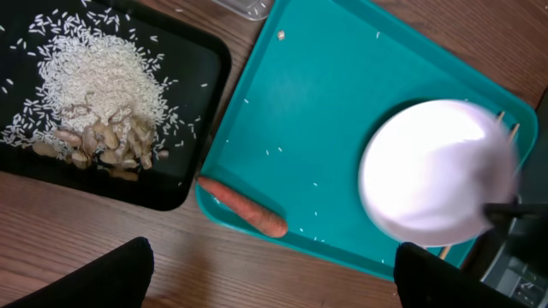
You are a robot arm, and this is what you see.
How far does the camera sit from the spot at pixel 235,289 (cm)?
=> 37.6 cm
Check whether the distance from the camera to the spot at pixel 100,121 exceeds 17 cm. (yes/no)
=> Yes
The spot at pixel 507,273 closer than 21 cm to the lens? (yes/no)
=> No
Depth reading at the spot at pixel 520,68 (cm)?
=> 37.4 cm
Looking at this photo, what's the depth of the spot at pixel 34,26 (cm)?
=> 26.2 cm
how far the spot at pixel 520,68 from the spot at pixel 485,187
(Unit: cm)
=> 16.9 cm
